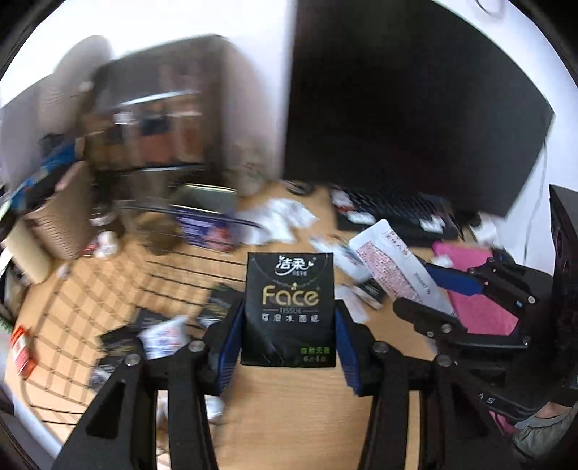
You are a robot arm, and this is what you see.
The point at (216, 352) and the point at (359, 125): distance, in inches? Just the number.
11.3
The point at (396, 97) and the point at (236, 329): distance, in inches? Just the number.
11.9
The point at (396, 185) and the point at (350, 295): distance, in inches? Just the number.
7.4
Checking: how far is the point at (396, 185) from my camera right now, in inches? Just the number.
12.3
